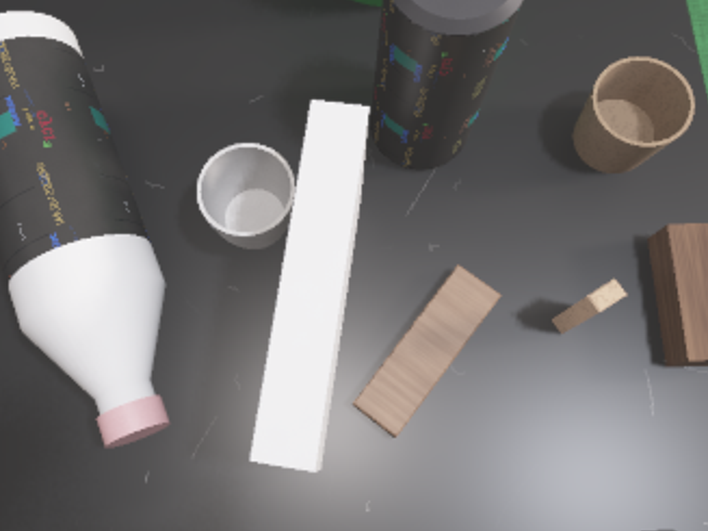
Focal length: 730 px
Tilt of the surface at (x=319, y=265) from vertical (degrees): 90
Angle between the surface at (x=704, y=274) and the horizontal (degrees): 0
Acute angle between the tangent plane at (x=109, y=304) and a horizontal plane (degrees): 36
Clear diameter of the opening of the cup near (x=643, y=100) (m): 0.043
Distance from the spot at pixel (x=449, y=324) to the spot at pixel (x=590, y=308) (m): 0.066
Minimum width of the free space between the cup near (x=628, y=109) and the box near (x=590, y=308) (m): 0.070
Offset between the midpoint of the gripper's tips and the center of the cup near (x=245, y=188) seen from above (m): 0.149
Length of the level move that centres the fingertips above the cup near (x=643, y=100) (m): 0.235
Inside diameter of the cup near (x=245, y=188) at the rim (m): 0.043
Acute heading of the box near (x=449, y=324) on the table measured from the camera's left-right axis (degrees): 53
